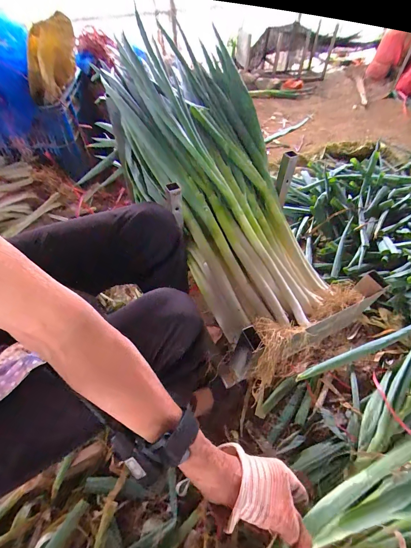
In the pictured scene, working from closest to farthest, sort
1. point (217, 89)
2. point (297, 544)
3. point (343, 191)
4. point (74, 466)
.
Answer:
point (297, 544)
point (74, 466)
point (217, 89)
point (343, 191)

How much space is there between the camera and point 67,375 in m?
0.27

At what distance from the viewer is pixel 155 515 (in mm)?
538

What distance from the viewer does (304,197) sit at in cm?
105.9

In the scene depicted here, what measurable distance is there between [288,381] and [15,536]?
2.060 ft

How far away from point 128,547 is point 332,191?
1.19 meters

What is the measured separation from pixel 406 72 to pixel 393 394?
181.2cm

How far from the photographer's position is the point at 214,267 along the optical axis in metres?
0.57

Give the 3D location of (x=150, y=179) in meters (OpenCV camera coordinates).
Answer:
(-0.126, -0.218, 0.632)

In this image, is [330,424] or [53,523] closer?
[53,523]

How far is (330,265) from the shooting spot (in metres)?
0.92

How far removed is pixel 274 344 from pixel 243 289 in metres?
0.16

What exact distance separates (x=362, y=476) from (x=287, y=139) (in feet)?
4.74

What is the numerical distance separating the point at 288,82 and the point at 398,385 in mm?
2138

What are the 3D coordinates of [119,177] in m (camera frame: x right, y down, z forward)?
(-0.345, -0.389, 1.100)

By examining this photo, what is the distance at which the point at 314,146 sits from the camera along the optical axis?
4.526 feet

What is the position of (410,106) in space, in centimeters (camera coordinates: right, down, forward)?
(124.4, -101.7, 166.2)

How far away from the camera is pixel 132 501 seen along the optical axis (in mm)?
553

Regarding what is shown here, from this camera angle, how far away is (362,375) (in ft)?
2.40

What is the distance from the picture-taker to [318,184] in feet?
3.53

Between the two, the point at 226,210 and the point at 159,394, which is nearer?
the point at 159,394

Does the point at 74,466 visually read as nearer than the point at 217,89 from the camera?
Yes

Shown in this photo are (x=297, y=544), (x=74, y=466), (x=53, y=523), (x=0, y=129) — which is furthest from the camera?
(x=0, y=129)
